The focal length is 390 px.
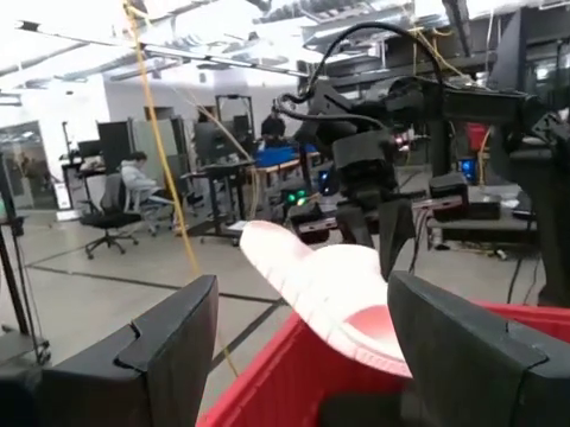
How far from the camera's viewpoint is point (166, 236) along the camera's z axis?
191.84 inches

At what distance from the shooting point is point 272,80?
5648 millimetres

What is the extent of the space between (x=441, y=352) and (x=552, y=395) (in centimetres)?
2.8

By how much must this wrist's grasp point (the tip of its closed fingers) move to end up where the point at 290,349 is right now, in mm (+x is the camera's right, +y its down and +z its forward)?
(2, 147, 363)

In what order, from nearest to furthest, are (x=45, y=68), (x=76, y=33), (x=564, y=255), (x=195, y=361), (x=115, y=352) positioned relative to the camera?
1. (x=115, y=352)
2. (x=195, y=361)
3. (x=564, y=255)
4. (x=76, y=33)
5. (x=45, y=68)

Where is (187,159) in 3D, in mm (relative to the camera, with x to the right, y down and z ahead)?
(-1417, -779, 5486)

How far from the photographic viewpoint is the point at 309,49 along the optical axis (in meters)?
5.530

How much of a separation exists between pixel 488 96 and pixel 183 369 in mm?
527

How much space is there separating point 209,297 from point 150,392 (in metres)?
0.033

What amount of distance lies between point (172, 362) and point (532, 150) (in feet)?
2.035

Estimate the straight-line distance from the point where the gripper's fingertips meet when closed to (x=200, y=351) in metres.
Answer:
0.035

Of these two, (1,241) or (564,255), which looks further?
(1,241)

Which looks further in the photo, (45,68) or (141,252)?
(45,68)

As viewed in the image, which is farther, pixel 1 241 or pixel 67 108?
pixel 67 108

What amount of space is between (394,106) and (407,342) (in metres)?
0.387

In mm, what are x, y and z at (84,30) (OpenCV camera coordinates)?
(-1855, -1701, 3454)

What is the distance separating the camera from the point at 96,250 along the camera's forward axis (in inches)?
176.56

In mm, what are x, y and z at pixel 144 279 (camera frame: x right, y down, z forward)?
(-1308, 612, 3494)

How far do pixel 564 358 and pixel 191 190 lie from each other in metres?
5.815

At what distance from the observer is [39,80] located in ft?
16.293

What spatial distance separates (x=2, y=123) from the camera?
4.833 metres

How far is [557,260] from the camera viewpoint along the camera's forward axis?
607mm

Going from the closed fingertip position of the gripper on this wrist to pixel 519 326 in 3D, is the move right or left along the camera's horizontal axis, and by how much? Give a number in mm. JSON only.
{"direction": "right", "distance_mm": 38}

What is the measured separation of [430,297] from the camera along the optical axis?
0.282 ft

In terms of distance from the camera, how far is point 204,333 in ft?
0.290

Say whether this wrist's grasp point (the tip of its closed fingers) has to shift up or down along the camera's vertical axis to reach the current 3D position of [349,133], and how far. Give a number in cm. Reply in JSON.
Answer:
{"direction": "up", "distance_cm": 11.2}

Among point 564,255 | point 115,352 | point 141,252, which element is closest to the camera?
point 115,352
